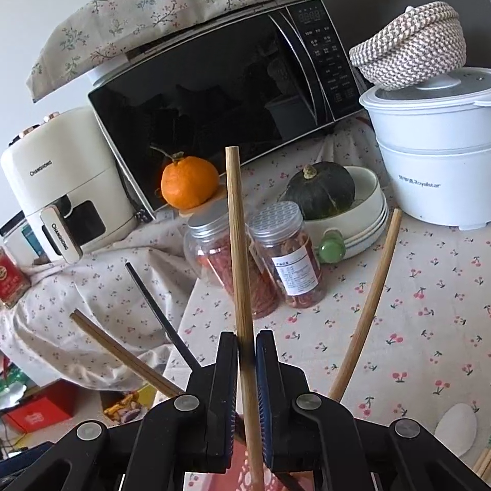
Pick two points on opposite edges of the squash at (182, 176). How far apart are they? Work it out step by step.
Physical size ~ 7.2 cm
Opposite edges: (176, 208), (187, 157)
Size in the image = sqrt((187 - 176)**2 + (208 - 157)**2) = 52 px
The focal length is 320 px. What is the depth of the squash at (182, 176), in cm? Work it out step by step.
Depth = focal length * physical size / size in the image = 320 * 7.2 / 52 = 44.3 cm
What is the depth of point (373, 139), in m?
0.604
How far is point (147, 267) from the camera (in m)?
0.555
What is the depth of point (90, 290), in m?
0.550
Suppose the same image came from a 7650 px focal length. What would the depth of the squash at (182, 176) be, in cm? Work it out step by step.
Depth = focal length * physical size / size in the image = 7650 * 7.2 / 52 = 1059.2 cm
